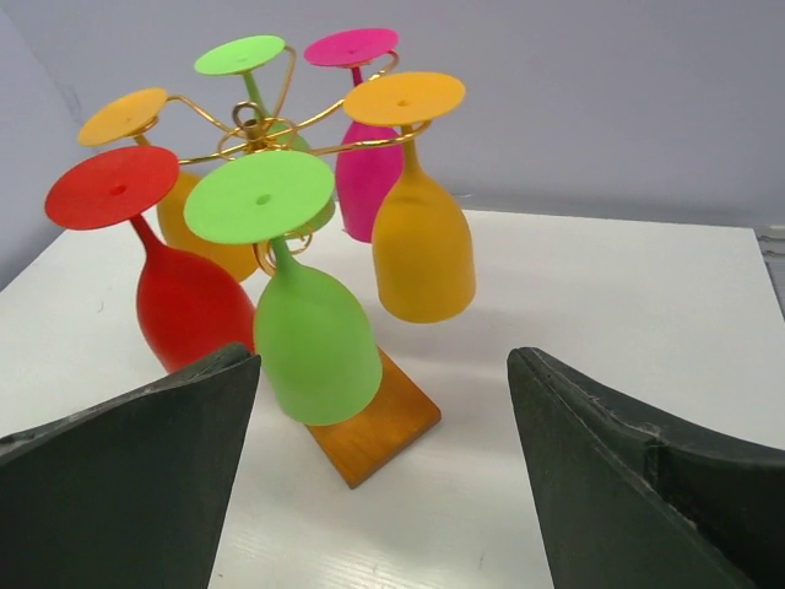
### From this vantage point, how far off is the stem @ [249, 80]? Tell me briefly.
Seen from the camera, the stem @ [249, 80] lies at a depth of 0.401 meters.

### Left/right offset of the stem @ [249, 80] with respect to the end effector? Tell me briefly.
To line the gripper up with the stem @ [249, 80], it needs to move 0.116 meters left.

